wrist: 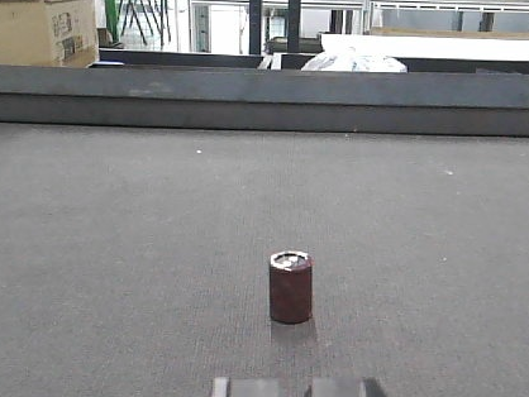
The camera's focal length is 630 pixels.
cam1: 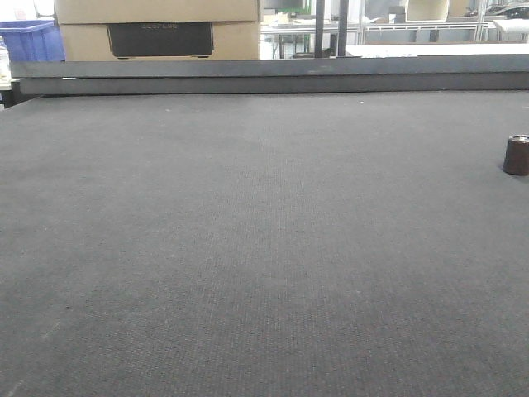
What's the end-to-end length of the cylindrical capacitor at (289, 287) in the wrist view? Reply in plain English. Judging from the image, the cylindrical capacitor at (289, 287) in the wrist view is about 5.1 centimeters long.
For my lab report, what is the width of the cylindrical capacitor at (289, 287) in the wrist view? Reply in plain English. The cylindrical capacitor at (289, 287) in the wrist view has a width of 2.9 centimeters.
